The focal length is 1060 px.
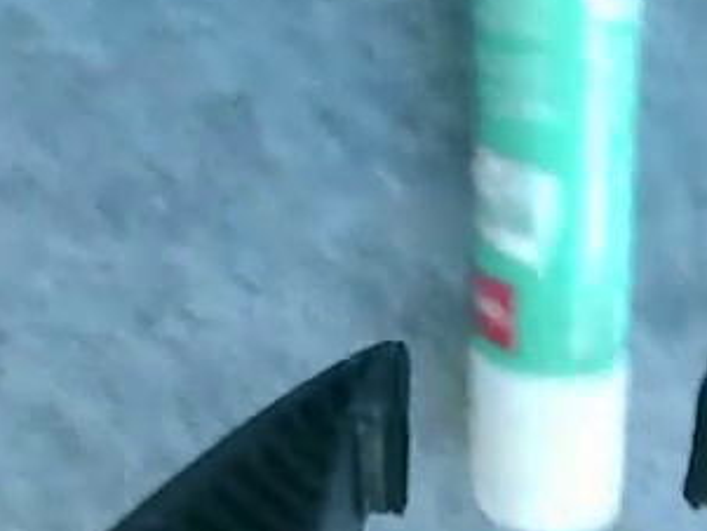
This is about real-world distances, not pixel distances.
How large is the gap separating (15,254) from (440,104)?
0.199 ft

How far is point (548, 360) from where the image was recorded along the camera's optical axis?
0.411 feet

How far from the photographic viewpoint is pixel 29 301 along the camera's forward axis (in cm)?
15.2

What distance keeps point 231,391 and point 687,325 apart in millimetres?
63

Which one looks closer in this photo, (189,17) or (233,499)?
(233,499)

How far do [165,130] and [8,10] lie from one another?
0.024 m

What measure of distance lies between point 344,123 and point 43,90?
0.039 m

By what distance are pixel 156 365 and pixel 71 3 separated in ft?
0.163

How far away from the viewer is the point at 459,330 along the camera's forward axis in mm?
145

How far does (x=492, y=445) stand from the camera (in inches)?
5.26

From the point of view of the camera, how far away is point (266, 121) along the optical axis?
0.455ft

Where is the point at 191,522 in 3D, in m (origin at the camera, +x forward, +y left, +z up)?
(0.101, 0.014, -0.023)

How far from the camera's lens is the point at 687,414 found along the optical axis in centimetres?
14.5

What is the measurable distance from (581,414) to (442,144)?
38 mm

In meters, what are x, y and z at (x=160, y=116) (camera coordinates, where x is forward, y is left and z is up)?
(0.140, 0.025, 0.019)

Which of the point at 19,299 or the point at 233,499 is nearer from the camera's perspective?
the point at 233,499

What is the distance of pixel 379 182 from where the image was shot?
0.457ft

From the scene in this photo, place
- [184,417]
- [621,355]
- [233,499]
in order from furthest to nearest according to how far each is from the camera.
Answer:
[184,417] > [621,355] > [233,499]

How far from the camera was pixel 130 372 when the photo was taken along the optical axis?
153 mm

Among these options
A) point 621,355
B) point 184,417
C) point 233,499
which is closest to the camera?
point 233,499

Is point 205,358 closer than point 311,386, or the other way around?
point 311,386

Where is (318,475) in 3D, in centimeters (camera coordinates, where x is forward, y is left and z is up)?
(10.9, 0.3, -2.1)

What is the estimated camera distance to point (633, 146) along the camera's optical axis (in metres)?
0.121
